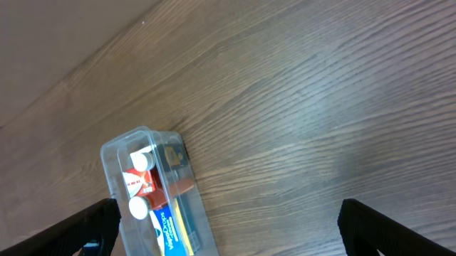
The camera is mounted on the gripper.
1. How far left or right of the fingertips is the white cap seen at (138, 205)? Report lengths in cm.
16.4 centimeters to the left.
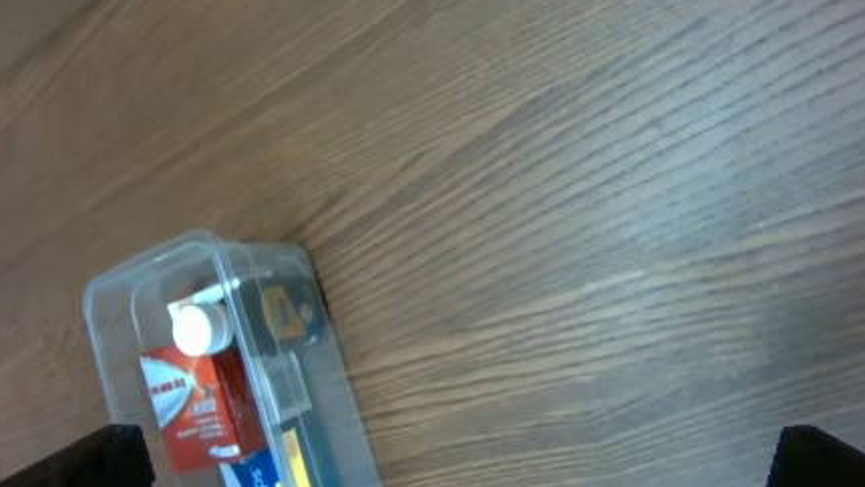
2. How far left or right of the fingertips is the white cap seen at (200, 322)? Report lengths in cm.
16.9 centimeters to the left.
